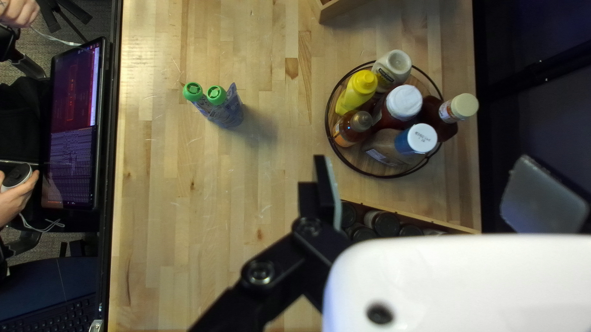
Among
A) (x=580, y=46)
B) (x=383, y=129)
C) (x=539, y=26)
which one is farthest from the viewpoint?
(x=539, y=26)

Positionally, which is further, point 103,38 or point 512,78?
point 512,78

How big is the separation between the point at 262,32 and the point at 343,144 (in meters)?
0.310

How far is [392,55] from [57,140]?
745 millimetres

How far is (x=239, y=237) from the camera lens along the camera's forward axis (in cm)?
66.8

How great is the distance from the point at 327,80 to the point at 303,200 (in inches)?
23.29

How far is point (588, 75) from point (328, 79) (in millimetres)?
502

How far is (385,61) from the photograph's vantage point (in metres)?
0.538

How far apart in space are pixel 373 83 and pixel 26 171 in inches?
35.93

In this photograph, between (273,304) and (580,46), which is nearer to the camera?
(273,304)

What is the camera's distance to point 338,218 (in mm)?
125

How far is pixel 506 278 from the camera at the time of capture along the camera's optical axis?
0.076 m

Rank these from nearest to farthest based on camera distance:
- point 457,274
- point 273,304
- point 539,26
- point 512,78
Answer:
point 457,274 < point 273,304 < point 539,26 < point 512,78

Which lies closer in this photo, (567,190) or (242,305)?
(242,305)

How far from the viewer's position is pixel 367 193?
67.7 centimetres

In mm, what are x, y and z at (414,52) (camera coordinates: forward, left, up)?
(702, -271, 235)

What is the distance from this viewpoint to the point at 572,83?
2.158 ft

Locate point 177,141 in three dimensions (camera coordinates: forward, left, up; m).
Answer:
(0.683, 0.236, 0.041)

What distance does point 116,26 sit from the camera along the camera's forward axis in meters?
0.704

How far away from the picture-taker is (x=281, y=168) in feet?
2.231

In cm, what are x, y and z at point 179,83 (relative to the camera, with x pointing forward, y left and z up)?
(69.2, 23.5, 16.6)

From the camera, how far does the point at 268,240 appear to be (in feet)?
2.191

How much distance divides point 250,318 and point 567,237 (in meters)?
0.092
